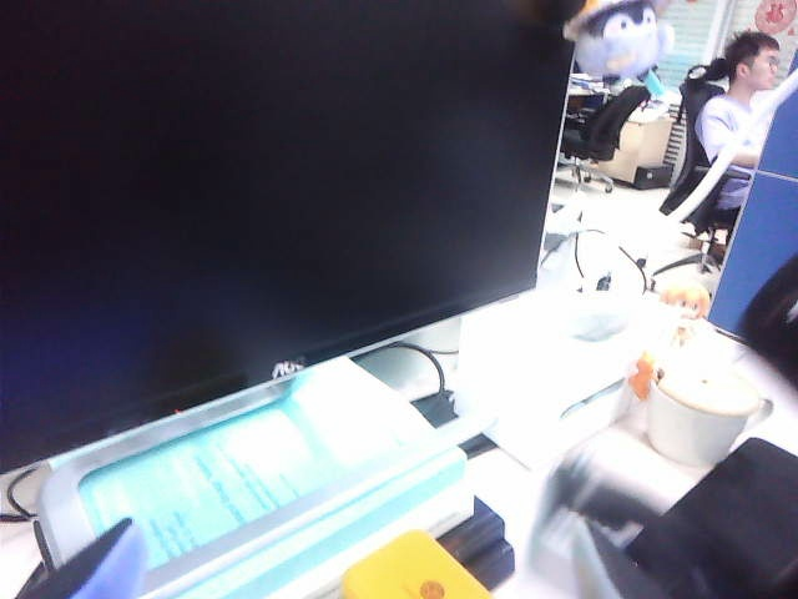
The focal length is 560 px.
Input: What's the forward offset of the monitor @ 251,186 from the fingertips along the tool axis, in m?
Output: 0.238
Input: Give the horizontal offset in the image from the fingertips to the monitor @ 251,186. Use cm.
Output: 8.0 to the left
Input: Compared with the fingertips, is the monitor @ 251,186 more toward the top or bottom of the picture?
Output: top
